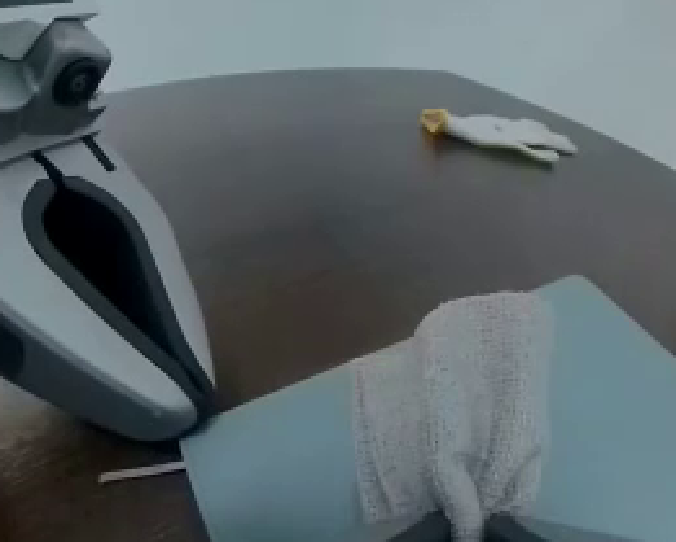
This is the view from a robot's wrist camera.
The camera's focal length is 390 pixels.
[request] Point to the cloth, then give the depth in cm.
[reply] (459, 395), 11 centimeters
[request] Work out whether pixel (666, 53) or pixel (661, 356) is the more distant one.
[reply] Pixel (666, 53) is the farther one.
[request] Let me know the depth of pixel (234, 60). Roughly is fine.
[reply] About 109 centimeters.
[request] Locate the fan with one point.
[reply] The camera can't see the fan from here.
